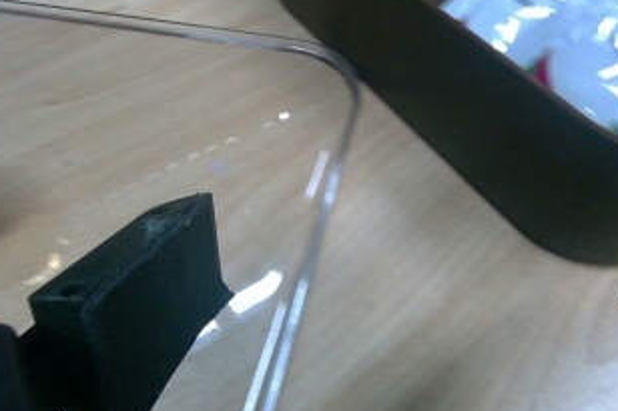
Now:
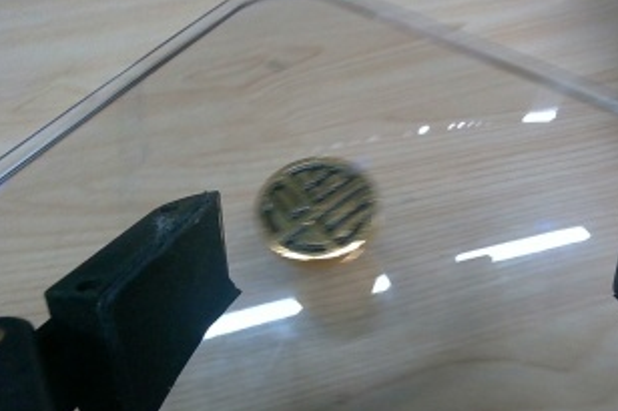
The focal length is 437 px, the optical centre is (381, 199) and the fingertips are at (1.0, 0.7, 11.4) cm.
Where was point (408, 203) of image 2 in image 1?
[65, 168]
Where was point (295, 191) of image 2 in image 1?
out of view
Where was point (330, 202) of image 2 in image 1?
out of view
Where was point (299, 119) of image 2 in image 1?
out of view
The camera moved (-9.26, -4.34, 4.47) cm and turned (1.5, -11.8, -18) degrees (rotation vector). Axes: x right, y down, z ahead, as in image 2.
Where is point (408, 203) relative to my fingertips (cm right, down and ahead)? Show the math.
Same point in image 1: (65, 168)
Lens distortion: small
Without the rotation = (65, 168) rotated by (-1.5, 11.8, 18) degrees = (205, 110)
Parallax in x = 205 - 408 = -203 px
Pixels from centre = 205 - 381 = -176 px
Depth = (focal length · move right - pixels from centre · move ahead) / parallax = (437 · (-9.26) - (-176) · 4.47) / (-203) = (-4046.62 - (-786.72)) / (-203) = -3259.9 / (-203) = 16.1 cm
Right of the camera = (x - centre x) · depth / focal length = (408 - 381) · 16.1 / 437 = 1.0 cm
Down from the camera = (y - centre y) · depth / focal length = (203 - 199) · 16.1 / 437 = 0.1 cm
From the fingertips = (right, down, depth) - fingertips = (1.0, 0.1, 16.1) - (1.0, 0.7, 11.4) = (0.0, -0.6, 4.7) cm
Would the fingertips close on that exact spot? no
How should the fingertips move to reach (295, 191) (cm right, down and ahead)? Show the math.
Same point in image 1: out of view, so can't triangulate
Depth ≈ 12.0 cm
Right of the camera = (x - centre x) · depth / focal length = (295 - 381) · 12.0 / 437 = -2.4 cm
Down from the camera = (y - centre y) · depth / focal length = (191 - 199) · 12.0 / 437 = -0.2 cm
From the fingertips = (right, down, depth) - fingertips = (-2.4, -0.2, 12.0) - (1.0, 0.7, 11.4) = (-3.4, -0.9, 0.6) cm
Would the fingertips close on that exact spot? maybe
